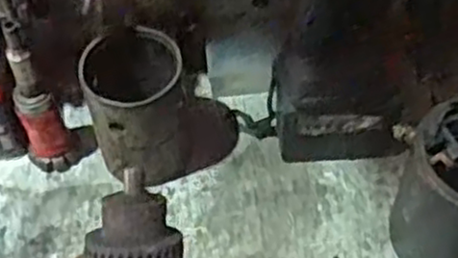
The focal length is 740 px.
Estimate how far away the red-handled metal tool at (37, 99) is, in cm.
66.8
